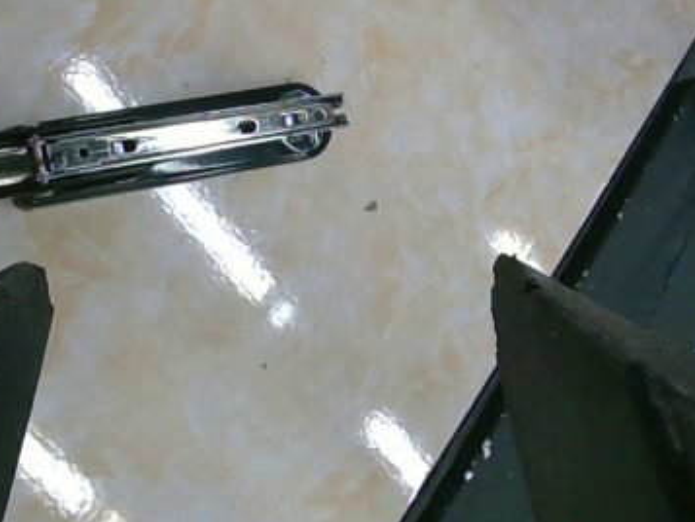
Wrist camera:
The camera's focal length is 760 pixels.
dist the black stapler at (x=115, y=149) to the surface at (x=215, y=69):
7.7 centimetres
viewer distance to the black stapler at (x=115, y=149):
27.3 centimetres
depth difference (the surface at (x=487, y=104) farther than the surface at (x=215, y=69)):
11.0 centimetres
